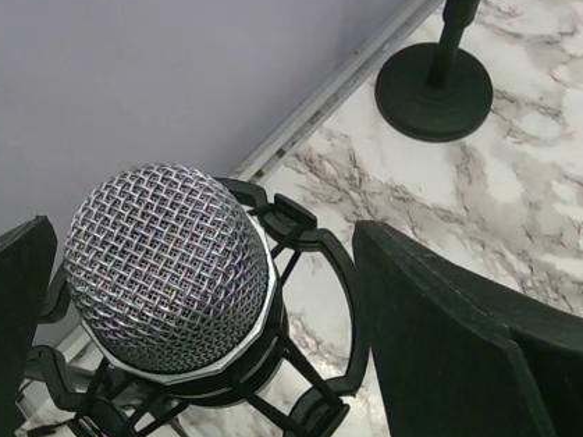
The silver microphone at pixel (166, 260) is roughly 4.2 cm across.
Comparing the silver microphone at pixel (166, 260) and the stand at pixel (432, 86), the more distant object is the stand.
